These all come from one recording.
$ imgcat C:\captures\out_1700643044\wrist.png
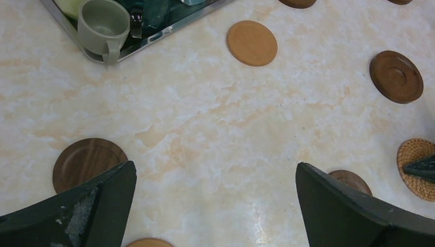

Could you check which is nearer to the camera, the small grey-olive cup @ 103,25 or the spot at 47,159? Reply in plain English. The spot at 47,159 is closer.
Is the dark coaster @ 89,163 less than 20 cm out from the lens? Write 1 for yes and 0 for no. 0
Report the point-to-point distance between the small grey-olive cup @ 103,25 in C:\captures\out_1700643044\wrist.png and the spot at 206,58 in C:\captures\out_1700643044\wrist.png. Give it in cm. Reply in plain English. It comes to 15.9 cm.
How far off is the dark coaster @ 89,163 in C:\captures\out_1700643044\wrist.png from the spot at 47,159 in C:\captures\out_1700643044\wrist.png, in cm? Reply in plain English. About 5.0 cm apart.
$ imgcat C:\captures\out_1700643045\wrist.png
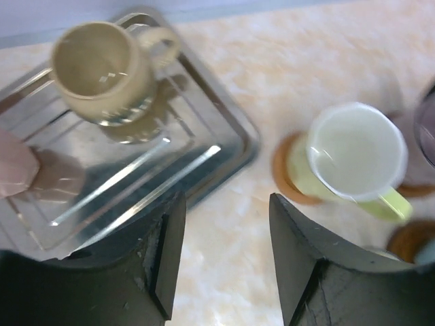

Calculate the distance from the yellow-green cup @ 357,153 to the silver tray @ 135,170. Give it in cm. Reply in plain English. Roughly 24.5 cm.
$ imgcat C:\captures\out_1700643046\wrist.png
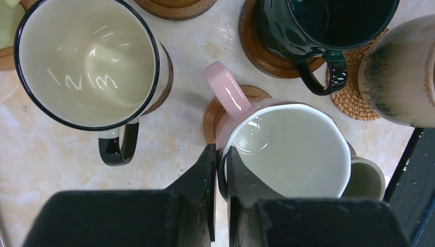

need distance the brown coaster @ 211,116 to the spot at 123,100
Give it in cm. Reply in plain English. Looks like 9.5 cm.
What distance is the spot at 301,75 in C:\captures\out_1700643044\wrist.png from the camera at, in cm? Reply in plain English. 49.2 cm from the camera.
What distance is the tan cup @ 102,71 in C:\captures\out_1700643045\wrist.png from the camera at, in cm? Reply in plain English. It's roughly 35.4 cm from the lens.
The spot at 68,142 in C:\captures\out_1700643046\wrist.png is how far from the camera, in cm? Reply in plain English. I'd estimate 23.6 cm.
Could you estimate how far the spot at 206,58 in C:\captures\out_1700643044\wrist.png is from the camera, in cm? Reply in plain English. Roughly 45.8 cm.
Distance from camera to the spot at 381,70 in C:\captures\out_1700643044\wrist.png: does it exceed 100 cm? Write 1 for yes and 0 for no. 0
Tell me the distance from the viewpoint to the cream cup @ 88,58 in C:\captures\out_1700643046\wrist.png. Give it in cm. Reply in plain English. Close to 21.8 cm.
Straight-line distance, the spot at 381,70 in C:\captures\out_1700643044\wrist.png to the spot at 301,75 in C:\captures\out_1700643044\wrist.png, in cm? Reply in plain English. Roughly 17.2 cm.
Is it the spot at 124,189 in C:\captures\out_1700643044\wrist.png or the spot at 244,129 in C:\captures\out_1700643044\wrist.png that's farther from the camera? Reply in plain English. I think the spot at 244,129 in C:\captures\out_1700643044\wrist.png.
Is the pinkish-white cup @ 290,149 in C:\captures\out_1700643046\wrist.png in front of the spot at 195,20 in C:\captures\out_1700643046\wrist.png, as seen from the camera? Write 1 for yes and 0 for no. 1
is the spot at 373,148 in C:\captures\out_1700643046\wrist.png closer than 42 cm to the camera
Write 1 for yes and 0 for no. 1
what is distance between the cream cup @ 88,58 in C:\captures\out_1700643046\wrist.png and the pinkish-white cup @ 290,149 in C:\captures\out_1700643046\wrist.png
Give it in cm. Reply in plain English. My estimate is 20.9 cm.
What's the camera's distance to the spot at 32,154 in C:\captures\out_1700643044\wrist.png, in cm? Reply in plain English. 34.0 cm or so.
